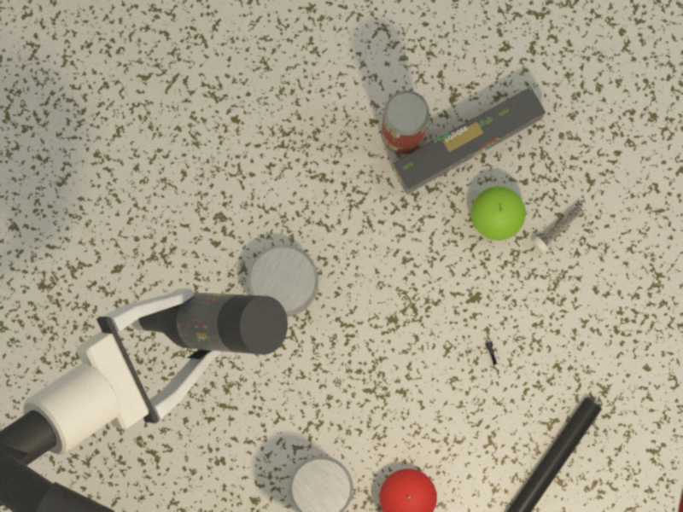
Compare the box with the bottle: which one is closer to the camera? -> The bottle.
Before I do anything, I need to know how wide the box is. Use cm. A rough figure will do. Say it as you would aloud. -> Four centimetres.
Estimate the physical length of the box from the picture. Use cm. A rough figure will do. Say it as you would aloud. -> Twenty centimetres.
